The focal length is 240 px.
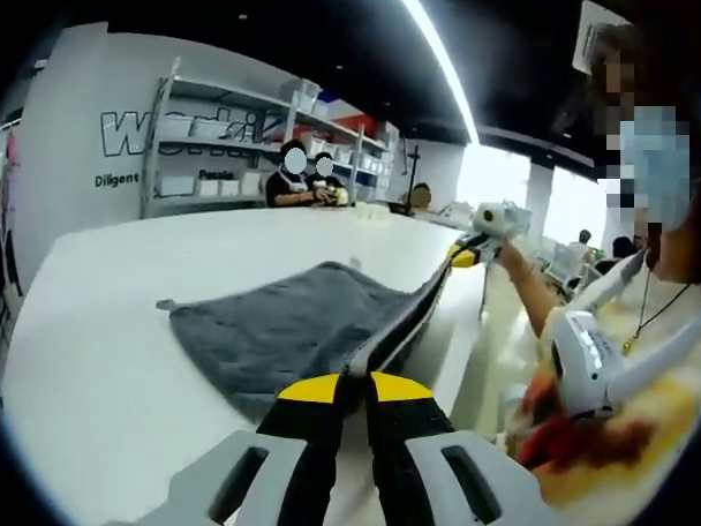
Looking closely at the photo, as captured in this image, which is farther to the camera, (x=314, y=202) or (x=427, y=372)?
(x=314, y=202)

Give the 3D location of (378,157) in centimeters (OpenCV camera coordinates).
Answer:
(61.5, -232.1, 502.4)

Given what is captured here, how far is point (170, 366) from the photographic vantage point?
0.19 m

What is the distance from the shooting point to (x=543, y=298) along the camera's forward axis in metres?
0.42

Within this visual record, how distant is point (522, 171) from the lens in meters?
4.54

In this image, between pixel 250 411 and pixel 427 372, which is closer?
pixel 250 411

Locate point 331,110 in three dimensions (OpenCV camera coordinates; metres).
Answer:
(-0.348, -2.752, 3.798)

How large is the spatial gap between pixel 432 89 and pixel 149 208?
4.24 m

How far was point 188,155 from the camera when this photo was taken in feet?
6.83

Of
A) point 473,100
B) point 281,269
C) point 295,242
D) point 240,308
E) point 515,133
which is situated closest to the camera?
point 240,308

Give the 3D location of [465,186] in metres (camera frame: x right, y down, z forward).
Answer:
(2.827, -1.909, 5.389)

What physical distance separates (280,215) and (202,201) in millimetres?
1461

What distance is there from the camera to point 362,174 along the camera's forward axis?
189.08 inches

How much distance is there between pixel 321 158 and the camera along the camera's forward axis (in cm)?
264.4

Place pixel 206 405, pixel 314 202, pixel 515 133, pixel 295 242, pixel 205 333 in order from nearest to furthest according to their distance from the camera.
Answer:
pixel 206 405 < pixel 205 333 < pixel 295 242 < pixel 314 202 < pixel 515 133

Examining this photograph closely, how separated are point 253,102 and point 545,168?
6.17 metres

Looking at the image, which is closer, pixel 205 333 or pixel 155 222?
pixel 205 333

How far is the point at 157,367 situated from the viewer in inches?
7.30

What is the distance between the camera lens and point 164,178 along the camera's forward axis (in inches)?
68.14

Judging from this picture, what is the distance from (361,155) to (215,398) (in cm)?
415.4

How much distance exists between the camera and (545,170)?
4.21 m

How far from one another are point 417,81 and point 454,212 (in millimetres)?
2220

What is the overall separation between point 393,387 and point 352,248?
67.6 centimetres
